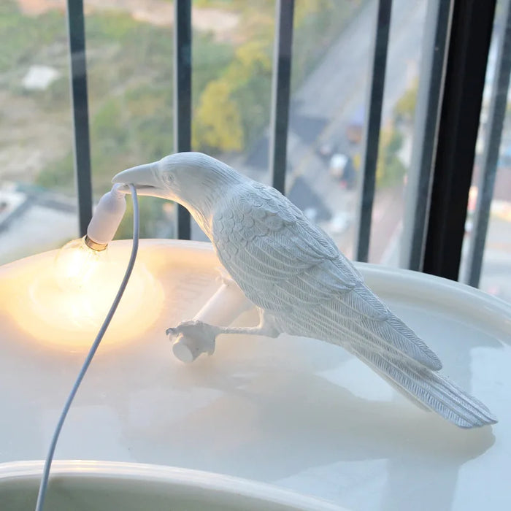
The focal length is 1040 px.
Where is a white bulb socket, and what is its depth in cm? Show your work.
Location: (106, 219)
Edge pixels: (93, 249), (121, 185)
Span in pixels = √((121 - 93)² + (249 - 185)²) = 70 px
True span ≈ 5.0 cm
Distance = focal length × true span / span in pixels = 1040 × 5.0 / 70 = 74.3 cm
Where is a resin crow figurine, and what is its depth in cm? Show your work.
Location: (299, 278)
Edge pixels: (147, 164), (483, 424)
Span in pixels = √((483 - 147)² + (424 - 164)²) = 425 px
True span ≈ 28.4 cm
Distance = focal length × true span / span in pixels = 1040 × 28.4 / 425 = 69.5 cm
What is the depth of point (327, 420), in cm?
68.8
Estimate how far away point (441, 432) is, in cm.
67.6
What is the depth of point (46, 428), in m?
0.67
